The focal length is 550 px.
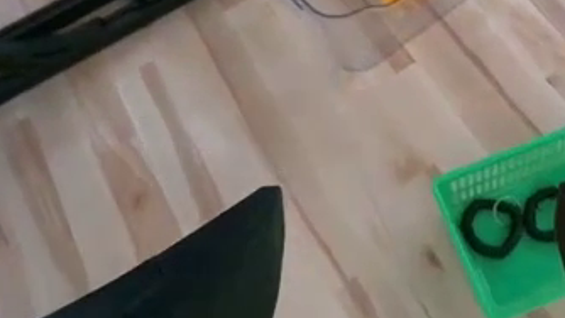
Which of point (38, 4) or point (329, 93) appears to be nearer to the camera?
point (329, 93)

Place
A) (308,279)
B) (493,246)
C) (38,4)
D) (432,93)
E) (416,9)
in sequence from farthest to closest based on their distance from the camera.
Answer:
(38,4) > (416,9) > (432,93) > (308,279) > (493,246)

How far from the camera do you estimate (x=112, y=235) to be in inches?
20.84

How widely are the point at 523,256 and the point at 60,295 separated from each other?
15.52 inches

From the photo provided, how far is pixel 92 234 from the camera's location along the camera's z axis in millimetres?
535

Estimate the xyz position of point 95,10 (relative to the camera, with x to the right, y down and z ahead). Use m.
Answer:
(-0.200, -0.163, 0.634)

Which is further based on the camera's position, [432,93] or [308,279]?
[432,93]

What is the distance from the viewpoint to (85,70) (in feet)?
2.002

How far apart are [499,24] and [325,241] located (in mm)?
268

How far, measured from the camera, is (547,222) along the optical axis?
0.428 meters

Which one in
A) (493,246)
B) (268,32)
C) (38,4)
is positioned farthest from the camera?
(38,4)

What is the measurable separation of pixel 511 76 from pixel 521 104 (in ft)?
0.096

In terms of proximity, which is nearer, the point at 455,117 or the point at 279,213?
the point at 279,213

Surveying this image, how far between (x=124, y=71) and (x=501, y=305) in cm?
42.8

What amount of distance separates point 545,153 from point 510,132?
0.179ft

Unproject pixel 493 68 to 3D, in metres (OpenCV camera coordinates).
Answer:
(0.199, -0.085, 0.494)

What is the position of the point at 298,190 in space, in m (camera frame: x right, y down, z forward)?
(0.016, 0.027, 0.499)

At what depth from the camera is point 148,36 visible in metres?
0.607

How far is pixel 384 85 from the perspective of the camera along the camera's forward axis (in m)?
0.516

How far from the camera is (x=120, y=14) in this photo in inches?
23.81

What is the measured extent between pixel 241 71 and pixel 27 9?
0.879 feet

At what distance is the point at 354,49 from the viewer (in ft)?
1.763

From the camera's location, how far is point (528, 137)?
0.460 metres
